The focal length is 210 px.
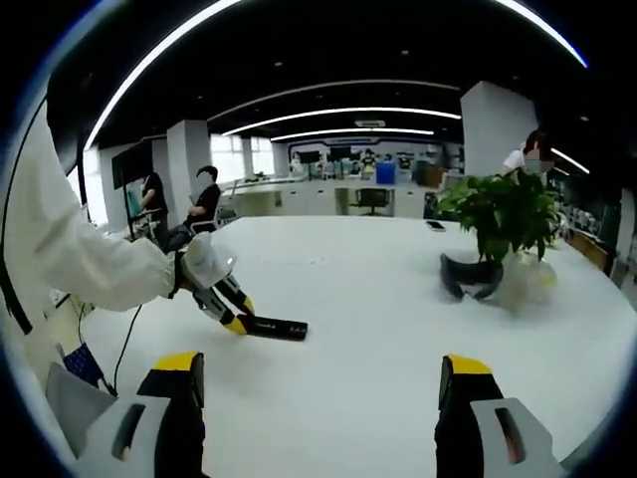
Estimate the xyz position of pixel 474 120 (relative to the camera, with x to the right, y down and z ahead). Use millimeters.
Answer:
(2176, -1911, 1890)

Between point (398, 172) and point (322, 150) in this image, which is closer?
point (398, 172)

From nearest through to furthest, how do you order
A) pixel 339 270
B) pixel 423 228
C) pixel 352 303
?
1. pixel 352 303
2. pixel 339 270
3. pixel 423 228

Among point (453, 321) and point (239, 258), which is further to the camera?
point (239, 258)

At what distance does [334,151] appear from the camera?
15.050ft

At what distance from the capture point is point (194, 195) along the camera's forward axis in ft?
10.036

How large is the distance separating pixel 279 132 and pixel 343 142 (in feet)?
5.764

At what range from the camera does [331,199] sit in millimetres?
2680

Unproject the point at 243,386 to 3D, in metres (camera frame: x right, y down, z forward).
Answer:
(-0.119, 0.203, 0.266)

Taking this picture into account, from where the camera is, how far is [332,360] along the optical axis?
31.3 cm

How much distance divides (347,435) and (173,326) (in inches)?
16.96

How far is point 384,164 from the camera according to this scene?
276.3cm

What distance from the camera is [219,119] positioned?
3483 millimetres

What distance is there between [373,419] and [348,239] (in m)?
0.659

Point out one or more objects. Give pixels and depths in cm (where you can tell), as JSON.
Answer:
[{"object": "plant", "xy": [503, 214]}, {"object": "remote", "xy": [272, 328], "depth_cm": 36.9}, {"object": "dark headset", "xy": [471, 280], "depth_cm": 42.3}]

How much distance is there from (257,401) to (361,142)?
5523mm

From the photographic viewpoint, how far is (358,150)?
467.2 cm

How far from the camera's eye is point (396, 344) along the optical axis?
33.0cm
